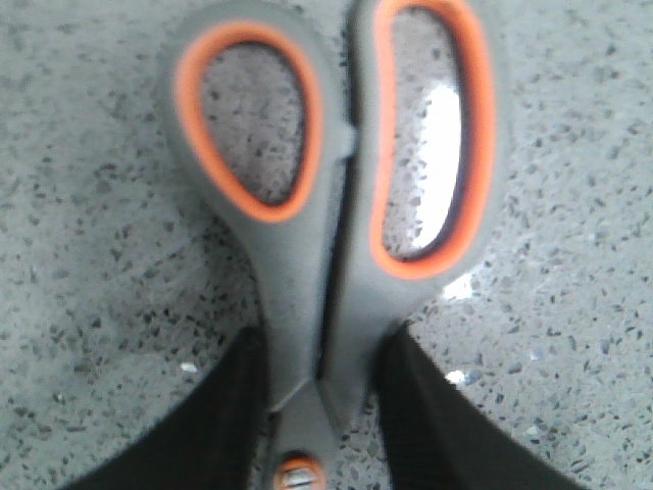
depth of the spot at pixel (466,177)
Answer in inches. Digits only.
4.8
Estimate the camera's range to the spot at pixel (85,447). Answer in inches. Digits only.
5.1
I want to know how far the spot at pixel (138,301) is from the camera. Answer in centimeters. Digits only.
12.6
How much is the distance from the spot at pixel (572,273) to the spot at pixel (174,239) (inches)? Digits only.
3.9
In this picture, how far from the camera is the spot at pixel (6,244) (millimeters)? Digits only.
124
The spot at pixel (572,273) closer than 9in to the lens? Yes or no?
yes
